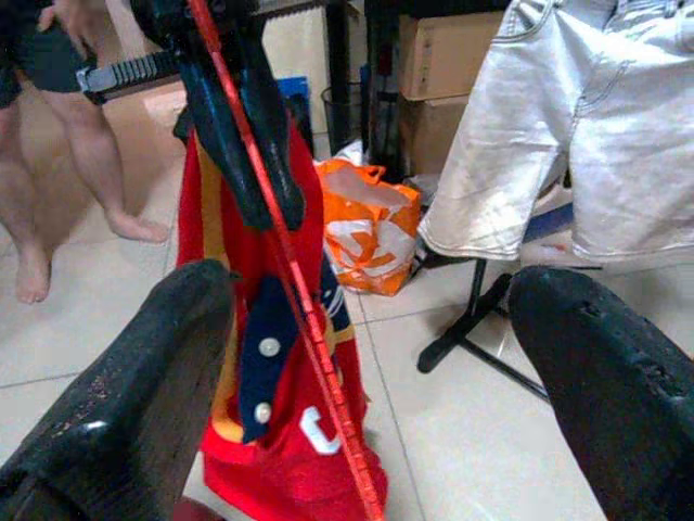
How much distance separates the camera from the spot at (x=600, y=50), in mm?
561 millimetres

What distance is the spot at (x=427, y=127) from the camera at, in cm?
113.1 centimetres

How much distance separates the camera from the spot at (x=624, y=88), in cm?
58.1 centimetres

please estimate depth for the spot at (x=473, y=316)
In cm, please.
99.0 centimetres

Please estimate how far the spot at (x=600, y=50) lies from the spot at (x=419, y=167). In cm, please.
66.8 centimetres

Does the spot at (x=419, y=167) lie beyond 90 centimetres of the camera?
yep

